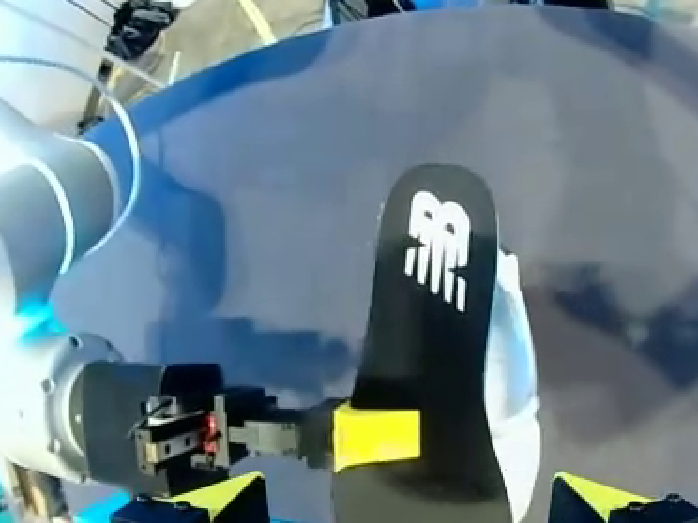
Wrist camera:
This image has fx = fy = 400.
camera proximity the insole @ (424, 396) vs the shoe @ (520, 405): The insole
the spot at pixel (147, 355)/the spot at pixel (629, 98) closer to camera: The spot at pixel (629, 98)
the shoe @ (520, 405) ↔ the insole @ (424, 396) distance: 13.3 cm
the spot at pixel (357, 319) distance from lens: 41.7 cm
